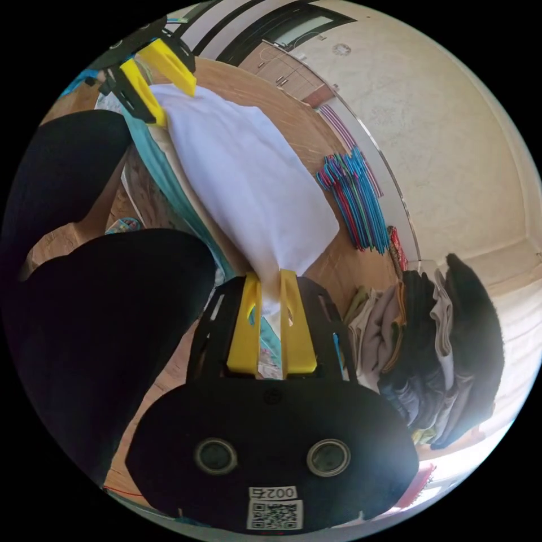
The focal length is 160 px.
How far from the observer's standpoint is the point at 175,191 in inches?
6.50

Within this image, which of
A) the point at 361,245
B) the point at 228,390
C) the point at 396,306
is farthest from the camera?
the point at 361,245

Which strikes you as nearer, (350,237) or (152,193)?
(152,193)

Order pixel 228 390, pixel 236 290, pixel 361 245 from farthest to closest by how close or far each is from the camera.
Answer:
pixel 361 245 > pixel 236 290 > pixel 228 390

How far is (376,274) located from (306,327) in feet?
2.96

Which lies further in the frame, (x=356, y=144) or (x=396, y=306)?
(x=356, y=144)

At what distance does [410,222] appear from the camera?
58.40 inches

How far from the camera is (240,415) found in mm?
38

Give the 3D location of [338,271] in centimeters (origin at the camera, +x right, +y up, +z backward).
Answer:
(18.3, 0.9, -41.8)

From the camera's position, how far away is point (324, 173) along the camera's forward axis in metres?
0.45

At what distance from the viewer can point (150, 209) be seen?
261 mm

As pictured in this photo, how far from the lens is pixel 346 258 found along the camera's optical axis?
0.49 meters

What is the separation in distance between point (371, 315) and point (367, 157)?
79.38 inches

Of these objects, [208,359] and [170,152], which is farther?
[170,152]

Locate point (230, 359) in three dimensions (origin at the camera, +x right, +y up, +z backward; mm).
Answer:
(-18, -36, -61)

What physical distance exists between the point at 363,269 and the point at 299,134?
634mm

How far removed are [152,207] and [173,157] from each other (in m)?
0.16

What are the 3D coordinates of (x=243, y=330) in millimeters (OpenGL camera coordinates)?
(-14, -27, -74)

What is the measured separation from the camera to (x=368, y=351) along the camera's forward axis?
0.28 metres

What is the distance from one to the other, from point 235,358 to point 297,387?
0.096 feet

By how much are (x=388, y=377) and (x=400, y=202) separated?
214.3cm

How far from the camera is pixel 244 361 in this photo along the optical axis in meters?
0.06

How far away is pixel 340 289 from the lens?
1.329ft
